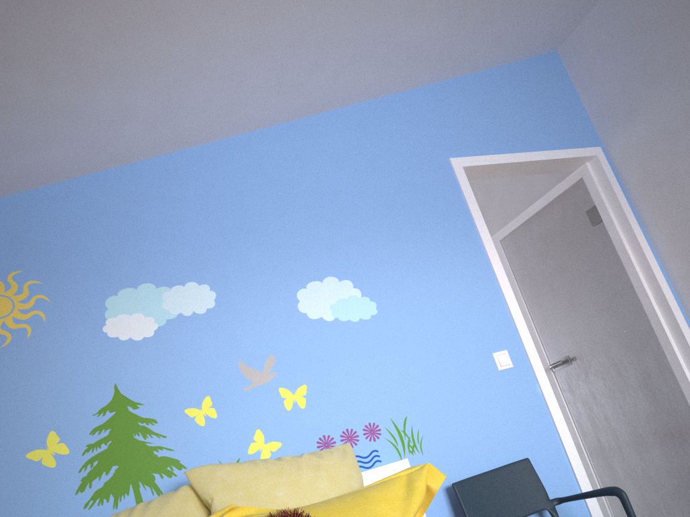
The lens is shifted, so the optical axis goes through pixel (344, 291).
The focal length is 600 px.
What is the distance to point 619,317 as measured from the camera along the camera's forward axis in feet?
11.0

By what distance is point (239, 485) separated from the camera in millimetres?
1781

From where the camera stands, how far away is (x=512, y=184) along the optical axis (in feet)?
13.7

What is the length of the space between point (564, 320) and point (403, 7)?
2182 millimetres

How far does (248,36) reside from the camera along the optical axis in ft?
6.86

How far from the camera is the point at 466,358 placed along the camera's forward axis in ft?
8.47

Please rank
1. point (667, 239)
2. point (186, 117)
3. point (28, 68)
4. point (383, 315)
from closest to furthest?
1. point (28, 68)
2. point (186, 117)
3. point (383, 315)
4. point (667, 239)

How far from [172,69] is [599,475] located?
10.7ft

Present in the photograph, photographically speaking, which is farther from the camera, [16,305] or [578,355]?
[578,355]

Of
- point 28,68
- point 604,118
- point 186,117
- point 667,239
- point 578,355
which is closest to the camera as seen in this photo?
point 28,68

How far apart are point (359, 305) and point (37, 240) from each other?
1.25m

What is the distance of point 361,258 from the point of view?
2.60 metres

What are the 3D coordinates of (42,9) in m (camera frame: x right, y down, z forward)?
(-0.80, -0.75, 1.58)

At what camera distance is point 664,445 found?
3.22 metres

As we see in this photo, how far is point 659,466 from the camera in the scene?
3.26 metres

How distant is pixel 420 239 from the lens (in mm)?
2751

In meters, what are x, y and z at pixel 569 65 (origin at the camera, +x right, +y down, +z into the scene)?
(1.34, -1.35, 3.56)

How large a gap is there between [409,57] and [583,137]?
1.24m

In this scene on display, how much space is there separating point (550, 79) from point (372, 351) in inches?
84.1

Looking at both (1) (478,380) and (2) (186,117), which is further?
(1) (478,380)

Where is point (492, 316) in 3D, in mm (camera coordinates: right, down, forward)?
(670, 116, 2713)

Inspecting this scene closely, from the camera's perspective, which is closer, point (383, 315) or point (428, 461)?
point (428, 461)

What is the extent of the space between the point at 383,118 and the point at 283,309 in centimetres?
118
